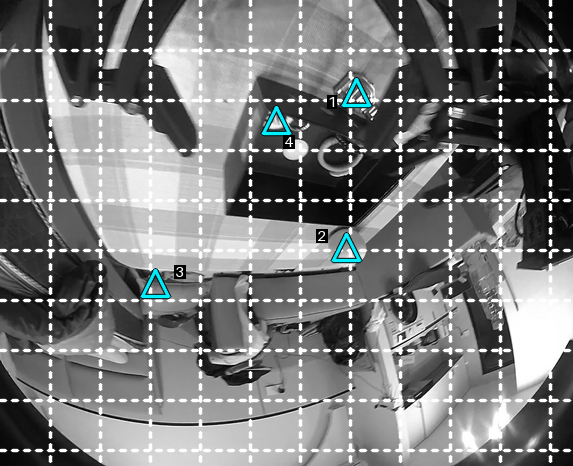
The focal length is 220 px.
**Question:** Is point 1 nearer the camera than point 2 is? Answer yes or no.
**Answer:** yes

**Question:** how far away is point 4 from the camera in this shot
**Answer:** 20.9 centimetres

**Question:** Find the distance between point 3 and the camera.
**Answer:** 114.0 centimetres

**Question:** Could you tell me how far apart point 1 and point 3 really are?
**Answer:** 136.9 centimetres

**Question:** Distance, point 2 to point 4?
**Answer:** 27.1 centimetres

